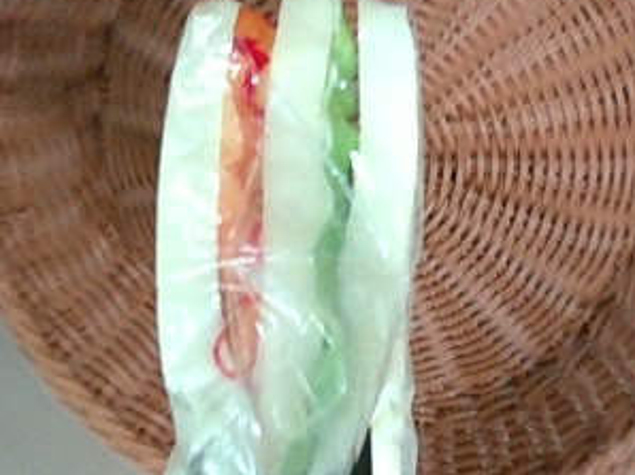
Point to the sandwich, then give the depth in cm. 290,239, 13 centimetres
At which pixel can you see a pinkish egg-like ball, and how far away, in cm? This image doesn't seem to have a pinkish egg-like ball in it.
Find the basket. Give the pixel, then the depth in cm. 606,45, 28 centimetres
